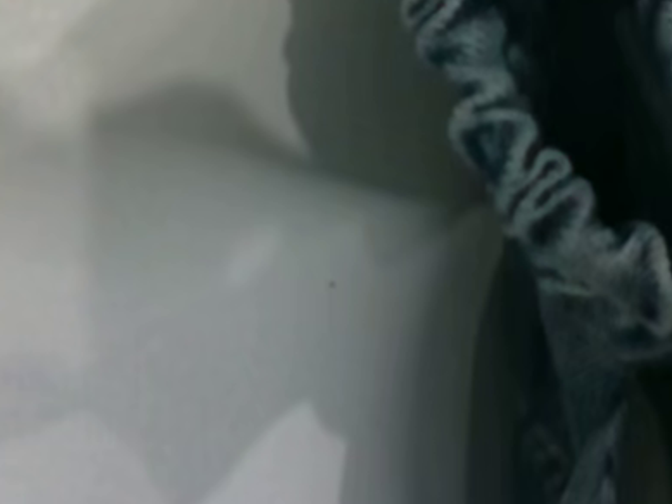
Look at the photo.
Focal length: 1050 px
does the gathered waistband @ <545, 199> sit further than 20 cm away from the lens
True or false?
false

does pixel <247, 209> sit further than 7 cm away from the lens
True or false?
true

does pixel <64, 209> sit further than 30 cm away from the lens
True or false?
false

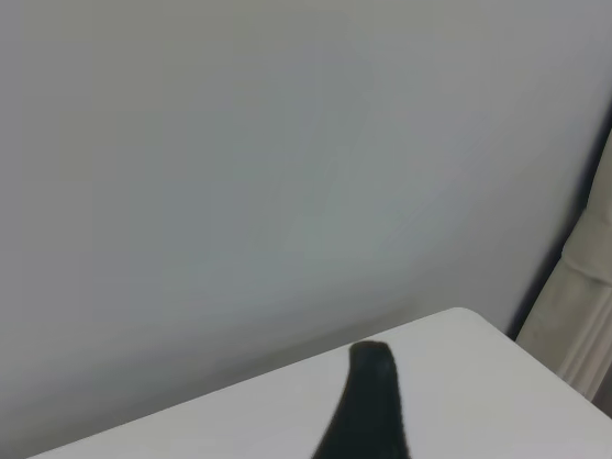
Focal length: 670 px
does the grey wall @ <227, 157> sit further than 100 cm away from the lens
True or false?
false

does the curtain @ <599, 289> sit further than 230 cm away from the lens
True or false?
false

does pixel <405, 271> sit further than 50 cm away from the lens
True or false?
true

